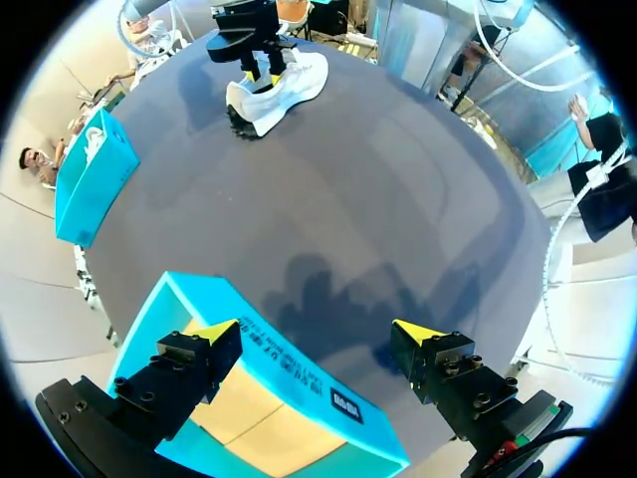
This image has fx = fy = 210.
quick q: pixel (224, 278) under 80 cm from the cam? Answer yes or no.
Yes
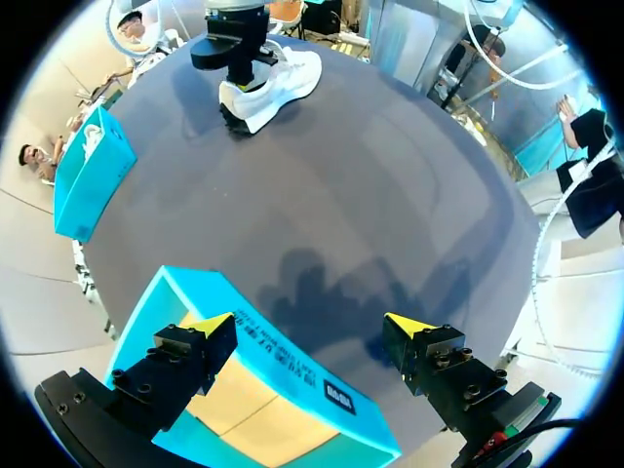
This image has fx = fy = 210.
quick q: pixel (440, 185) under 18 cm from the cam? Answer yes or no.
No
